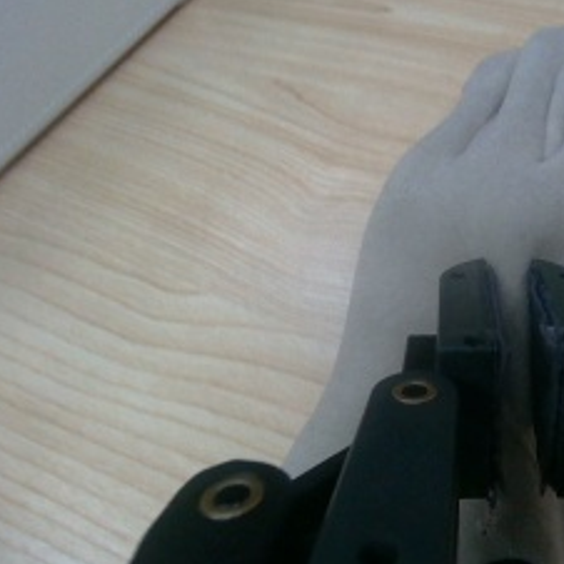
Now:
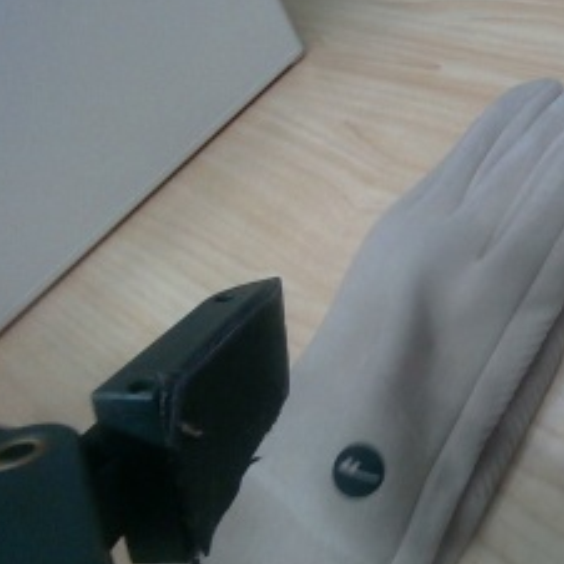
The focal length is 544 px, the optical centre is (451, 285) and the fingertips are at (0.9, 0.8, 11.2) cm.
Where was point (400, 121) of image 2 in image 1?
[353, 78]
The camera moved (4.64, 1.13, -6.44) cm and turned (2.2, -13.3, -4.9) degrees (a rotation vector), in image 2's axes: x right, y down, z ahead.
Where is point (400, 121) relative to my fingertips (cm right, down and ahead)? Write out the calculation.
In image 1: (353, 78)
Lens distortion: small
Corrected for the turn = (353, 78) rotated by (-2.2, 13.3, 4.9) degrees = (497, 102)
Parallax in x = 497 − 400 = 97 px
Pixels from centre = 497 − 451 = 46 px
Depth = (focal length × move right − pixels from centre × move ahead) / parallax = (544 × 4.64 − 46 × (-6.44)) / 97 = (2524.16 − (-296.24)) / 97 = 2820.4 / 97 = 29.1 cm
Right of the camera = (x − centre x) × depth / focal length = (400 − 451) × 29.1 / 544 = -2.7 cm
Down from the camera = (y − centre y) × depth / focal length = (121 − 285) × 29.1 / 544 = -8.8 cm
Offset = (right, down, depth) − fingertips = (-2.7, -8.8, 29.1) − (0.9, 0.8, 11.2) = (-3.6, -9.6, 17.9) cm
Between the fingers? no
